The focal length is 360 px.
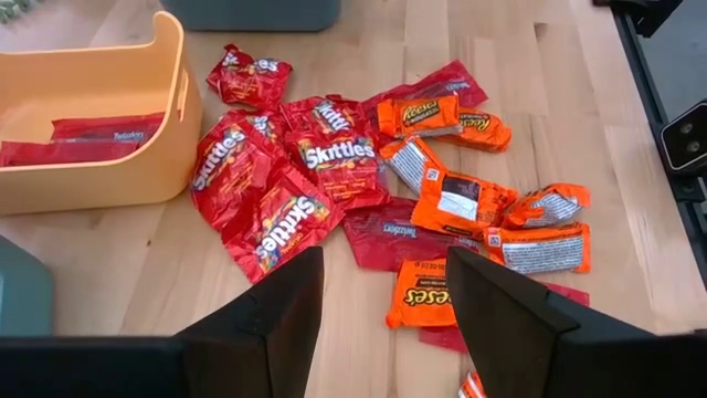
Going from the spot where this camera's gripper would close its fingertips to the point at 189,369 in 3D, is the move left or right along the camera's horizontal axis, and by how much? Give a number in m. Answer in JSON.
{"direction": "left", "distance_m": 0.027}

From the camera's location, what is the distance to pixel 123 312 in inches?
9.87

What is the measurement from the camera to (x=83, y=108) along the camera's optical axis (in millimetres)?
326

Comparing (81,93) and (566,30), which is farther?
(566,30)

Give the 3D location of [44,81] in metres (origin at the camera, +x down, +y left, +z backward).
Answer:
(-0.106, 0.274, -0.311)

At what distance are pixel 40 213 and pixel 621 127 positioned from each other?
1.663ft

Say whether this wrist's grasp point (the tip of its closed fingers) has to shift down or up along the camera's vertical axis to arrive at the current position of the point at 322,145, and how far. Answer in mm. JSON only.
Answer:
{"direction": "up", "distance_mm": 64}

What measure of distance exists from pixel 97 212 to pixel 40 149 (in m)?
0.078

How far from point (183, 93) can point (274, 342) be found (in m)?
0.262

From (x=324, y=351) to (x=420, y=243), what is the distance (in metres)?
0.102

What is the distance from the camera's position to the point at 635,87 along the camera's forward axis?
0.351 m

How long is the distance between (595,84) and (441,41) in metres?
0.159

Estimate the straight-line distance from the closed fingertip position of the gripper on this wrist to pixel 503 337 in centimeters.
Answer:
4.2

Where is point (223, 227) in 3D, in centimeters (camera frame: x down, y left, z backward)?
(1.9, 10.2, -27.5)

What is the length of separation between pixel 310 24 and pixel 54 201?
275 mm

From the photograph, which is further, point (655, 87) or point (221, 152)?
point (655, 87)

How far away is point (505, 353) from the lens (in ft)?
0.240

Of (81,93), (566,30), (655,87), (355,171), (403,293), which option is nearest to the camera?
(403,293)

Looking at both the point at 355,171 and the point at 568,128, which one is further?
the point at 568,128

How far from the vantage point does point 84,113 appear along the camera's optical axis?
1.063ft

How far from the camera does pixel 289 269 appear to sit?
8.7 cm

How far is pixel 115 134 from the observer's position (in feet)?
1.000

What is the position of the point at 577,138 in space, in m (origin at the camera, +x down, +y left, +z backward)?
(-0.058, -0.200, -0.322)

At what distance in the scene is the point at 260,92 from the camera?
0.329 metres

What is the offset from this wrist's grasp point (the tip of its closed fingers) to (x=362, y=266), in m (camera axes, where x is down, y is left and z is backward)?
(0.029, 0.006, -0.155)

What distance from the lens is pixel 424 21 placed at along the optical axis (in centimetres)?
39.2

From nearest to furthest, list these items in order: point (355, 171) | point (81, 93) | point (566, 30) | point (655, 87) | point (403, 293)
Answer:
point (403, 293), point (355, 171), point (81, 93), point (655, 87), point (566, 30)
